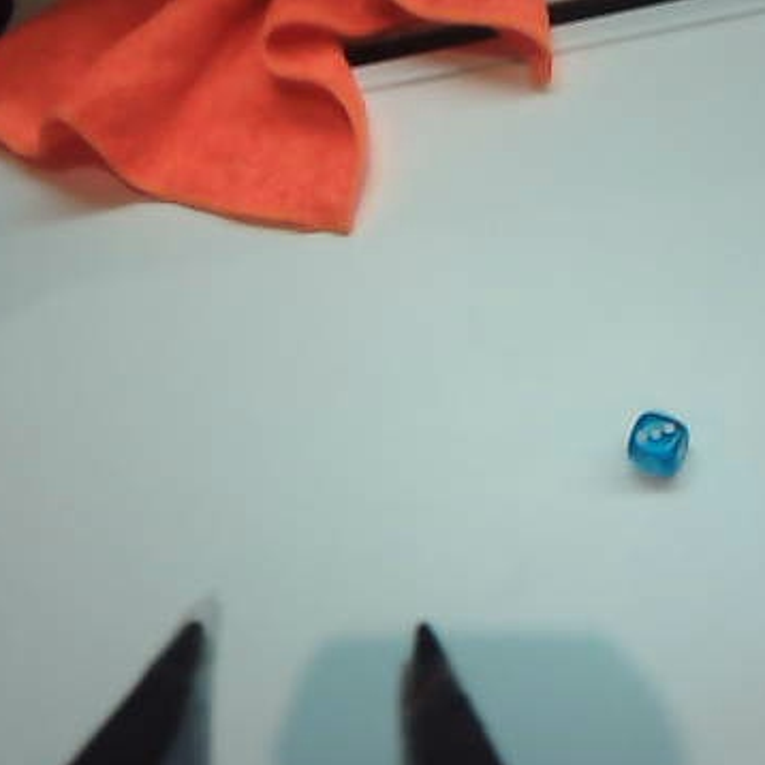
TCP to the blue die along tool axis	11.8 cm.
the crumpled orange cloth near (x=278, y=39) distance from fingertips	28.7 cm.
